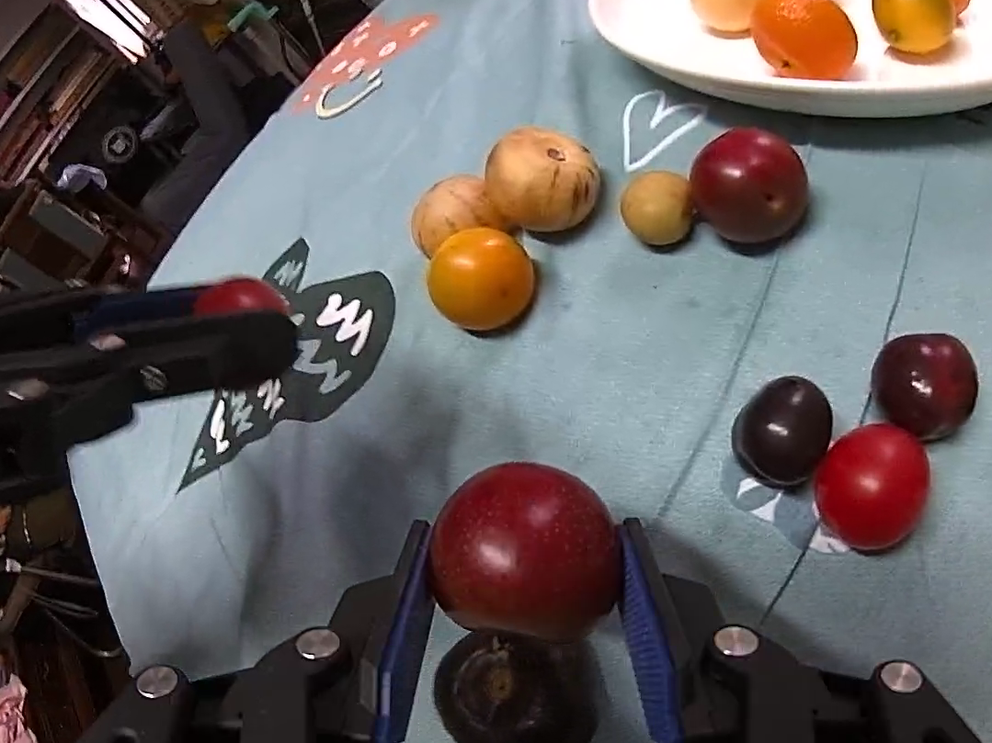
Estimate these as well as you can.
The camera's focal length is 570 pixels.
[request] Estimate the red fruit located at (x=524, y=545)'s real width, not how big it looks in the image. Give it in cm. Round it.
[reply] 4
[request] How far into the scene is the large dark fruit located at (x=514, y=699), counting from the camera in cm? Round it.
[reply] 13
